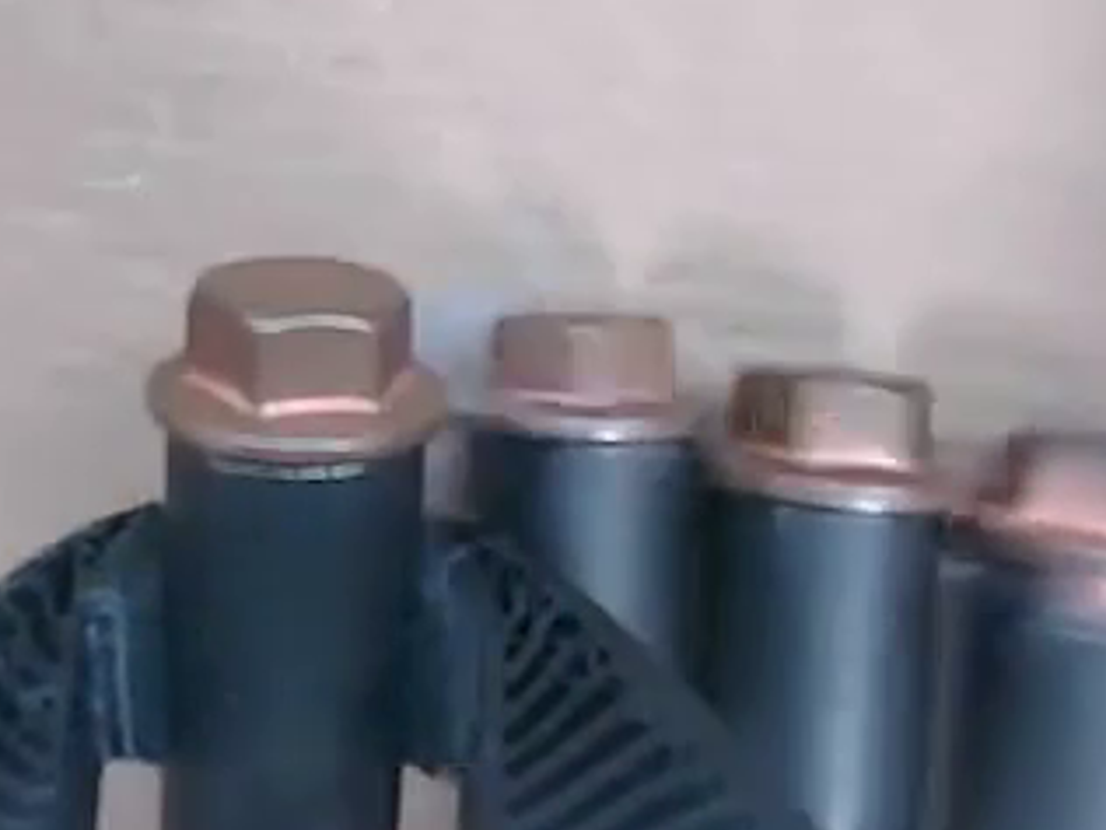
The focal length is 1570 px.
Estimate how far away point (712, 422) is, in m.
0.147
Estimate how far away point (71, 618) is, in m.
0.111
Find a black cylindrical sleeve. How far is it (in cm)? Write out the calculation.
Pixel: (281, 548)
Edges: (164, 671), (402, 682)
Size in pixels = √((402 - 164)² + (682 - 671)²) = 238 px
Real size ≈ 1.7 cm
Distance = focal length · real size / size in pixels = 1570 · 1.7 / 238 = 11.2 cm
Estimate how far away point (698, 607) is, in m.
0.139
